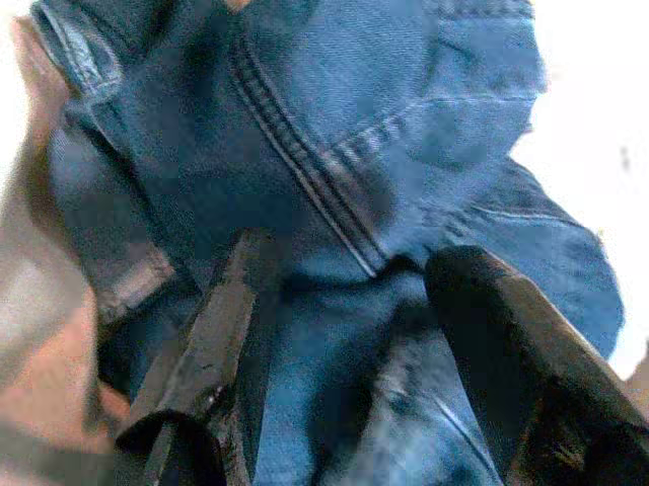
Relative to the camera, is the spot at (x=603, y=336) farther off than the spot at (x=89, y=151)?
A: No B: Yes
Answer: B
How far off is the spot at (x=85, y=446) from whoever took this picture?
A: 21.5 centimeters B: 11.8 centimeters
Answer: B
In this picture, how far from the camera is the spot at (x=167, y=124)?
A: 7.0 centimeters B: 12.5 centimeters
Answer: B
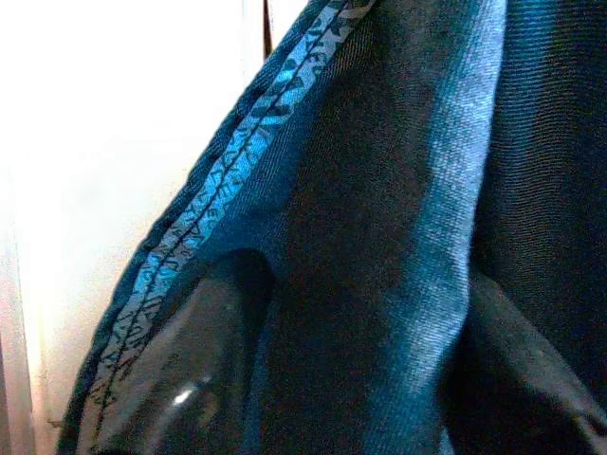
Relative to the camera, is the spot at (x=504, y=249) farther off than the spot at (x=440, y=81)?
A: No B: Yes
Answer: B
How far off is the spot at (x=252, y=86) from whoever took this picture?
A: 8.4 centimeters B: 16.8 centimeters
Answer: A
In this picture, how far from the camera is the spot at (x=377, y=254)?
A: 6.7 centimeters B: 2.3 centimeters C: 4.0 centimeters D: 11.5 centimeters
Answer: A
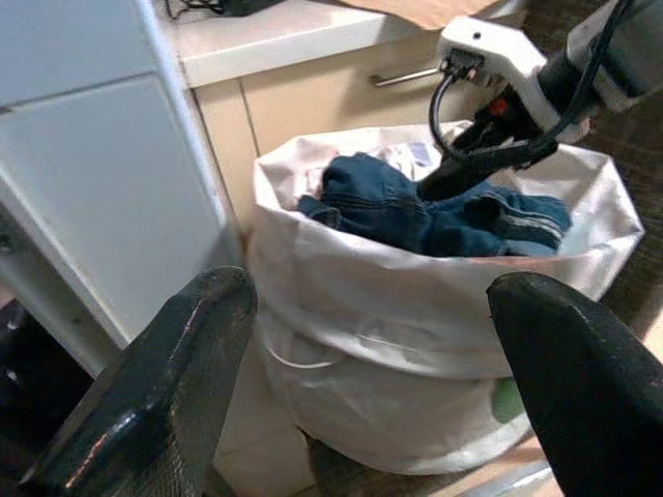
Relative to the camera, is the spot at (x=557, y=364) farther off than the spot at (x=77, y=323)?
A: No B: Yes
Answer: A
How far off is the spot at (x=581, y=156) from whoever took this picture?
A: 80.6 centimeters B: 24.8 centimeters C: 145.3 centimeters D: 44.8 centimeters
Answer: D
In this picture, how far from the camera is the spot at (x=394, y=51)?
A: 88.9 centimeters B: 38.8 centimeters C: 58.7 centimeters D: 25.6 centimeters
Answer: C
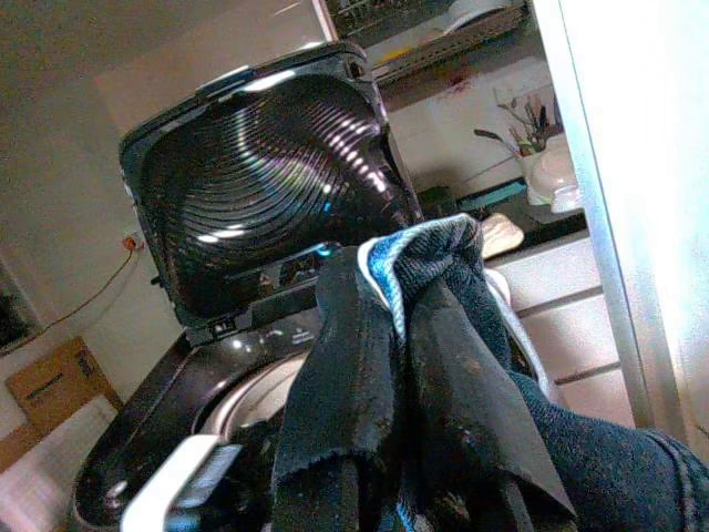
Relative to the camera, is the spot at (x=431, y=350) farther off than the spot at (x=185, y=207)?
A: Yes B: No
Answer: B
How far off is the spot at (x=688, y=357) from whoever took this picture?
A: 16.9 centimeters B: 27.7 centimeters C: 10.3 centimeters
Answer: B
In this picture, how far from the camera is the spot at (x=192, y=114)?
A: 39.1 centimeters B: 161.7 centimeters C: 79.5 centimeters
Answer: C
